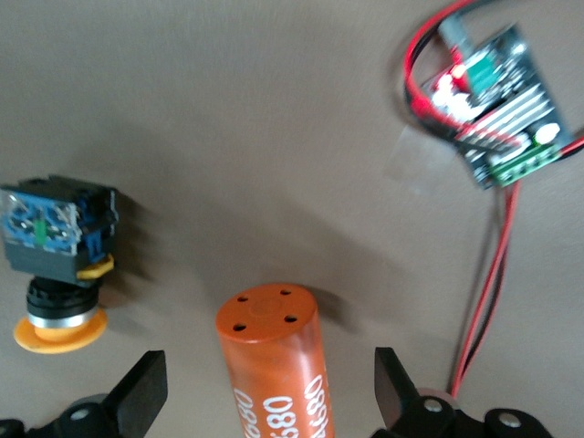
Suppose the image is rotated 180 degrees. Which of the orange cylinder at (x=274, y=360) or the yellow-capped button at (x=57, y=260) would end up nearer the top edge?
the orange cylinder

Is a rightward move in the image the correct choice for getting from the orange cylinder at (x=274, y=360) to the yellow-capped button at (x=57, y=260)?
no

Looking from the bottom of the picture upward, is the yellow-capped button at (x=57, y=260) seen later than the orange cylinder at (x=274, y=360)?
yes

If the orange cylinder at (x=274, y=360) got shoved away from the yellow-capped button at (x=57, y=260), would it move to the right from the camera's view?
yes

